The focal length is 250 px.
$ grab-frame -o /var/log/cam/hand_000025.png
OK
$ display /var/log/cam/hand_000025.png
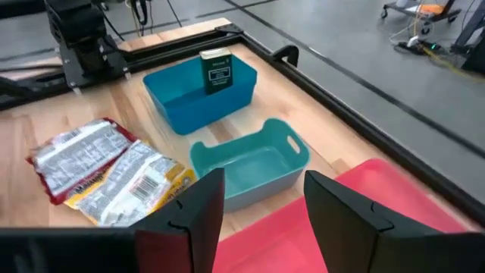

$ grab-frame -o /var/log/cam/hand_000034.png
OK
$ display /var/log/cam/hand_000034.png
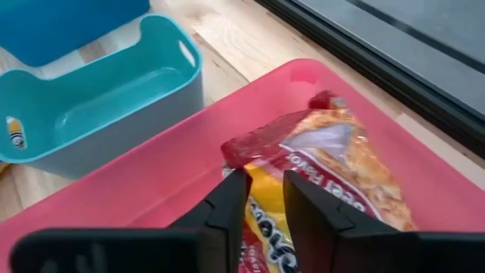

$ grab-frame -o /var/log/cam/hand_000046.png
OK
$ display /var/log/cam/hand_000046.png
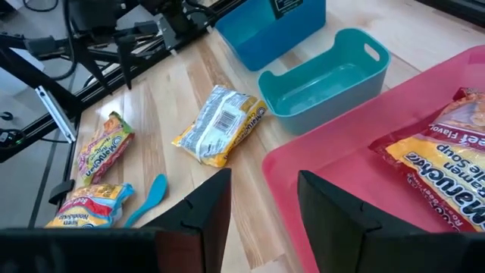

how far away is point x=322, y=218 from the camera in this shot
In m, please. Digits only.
0.08
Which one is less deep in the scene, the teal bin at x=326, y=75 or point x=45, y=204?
teal bin at x=326, y=75
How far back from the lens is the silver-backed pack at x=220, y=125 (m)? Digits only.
0.36
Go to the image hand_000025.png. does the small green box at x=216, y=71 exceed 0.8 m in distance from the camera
No
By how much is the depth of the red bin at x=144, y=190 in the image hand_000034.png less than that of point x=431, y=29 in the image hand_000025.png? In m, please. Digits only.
2.41
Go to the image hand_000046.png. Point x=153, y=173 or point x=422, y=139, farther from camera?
point x=153, y=173
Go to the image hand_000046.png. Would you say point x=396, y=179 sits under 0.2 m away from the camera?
No
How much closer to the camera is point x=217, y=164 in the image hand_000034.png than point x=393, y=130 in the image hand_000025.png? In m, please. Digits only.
1.51
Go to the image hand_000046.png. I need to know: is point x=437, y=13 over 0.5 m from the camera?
No
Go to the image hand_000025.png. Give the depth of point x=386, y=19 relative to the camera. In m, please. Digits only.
3.00
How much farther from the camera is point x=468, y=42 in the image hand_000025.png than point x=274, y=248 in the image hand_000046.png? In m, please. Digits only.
2.07
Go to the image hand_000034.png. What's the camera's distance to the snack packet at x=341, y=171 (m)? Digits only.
0.12
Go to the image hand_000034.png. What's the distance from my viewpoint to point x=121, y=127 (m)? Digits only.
0.18
